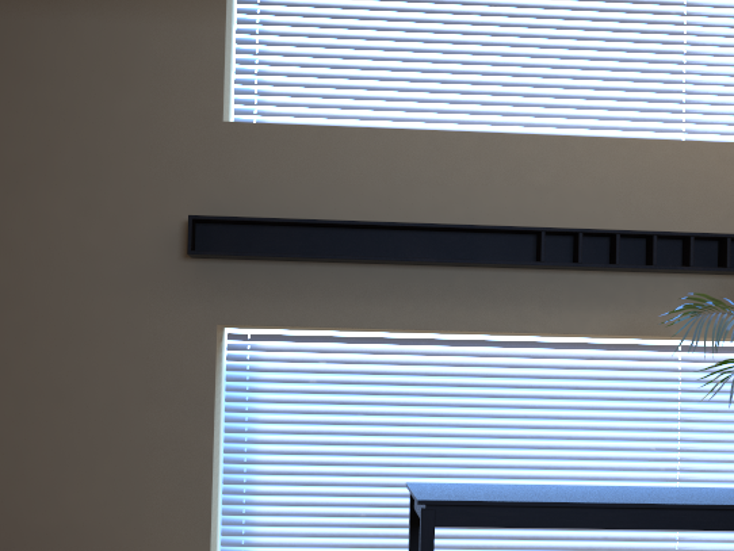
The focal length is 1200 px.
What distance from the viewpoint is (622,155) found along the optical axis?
6.88m

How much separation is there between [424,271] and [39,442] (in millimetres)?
2321

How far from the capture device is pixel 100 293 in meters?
6.74

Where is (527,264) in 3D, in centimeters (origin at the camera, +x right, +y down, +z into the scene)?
(89, -6, 660)

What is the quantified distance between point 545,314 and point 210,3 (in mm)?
2571

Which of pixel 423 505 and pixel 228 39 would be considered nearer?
pixel 423 505

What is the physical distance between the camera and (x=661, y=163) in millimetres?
6881

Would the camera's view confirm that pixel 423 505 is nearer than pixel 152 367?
Yes

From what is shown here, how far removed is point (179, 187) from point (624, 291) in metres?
2.58

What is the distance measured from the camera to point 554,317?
679 centimetres

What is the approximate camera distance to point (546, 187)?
6854mm

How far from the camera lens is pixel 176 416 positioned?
6.69m

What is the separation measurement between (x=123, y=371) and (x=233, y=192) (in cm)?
116

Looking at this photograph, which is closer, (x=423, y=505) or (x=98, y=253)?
(x=423, y=505)

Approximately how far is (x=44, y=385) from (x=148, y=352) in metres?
0.59

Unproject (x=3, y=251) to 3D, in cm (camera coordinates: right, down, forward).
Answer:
(-199, -13, 675)

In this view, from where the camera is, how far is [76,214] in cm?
678

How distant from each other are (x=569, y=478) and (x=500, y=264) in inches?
55.9

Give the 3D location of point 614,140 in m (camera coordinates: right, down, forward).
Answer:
(1.42, -0.78, 6.89)

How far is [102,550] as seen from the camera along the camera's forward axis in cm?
662

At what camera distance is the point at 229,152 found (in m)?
6.83
